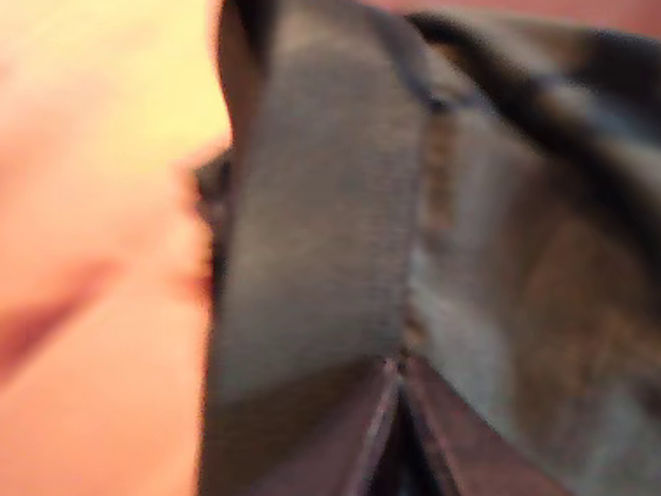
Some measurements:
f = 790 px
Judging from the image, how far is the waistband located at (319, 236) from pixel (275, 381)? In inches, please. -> 1.1
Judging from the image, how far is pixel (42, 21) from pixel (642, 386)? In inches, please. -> 8.7
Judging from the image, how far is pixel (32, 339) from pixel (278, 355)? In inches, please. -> 4.0
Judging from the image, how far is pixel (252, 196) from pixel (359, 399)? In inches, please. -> 2.1
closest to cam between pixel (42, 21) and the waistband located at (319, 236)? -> waistband located at (319, 236)
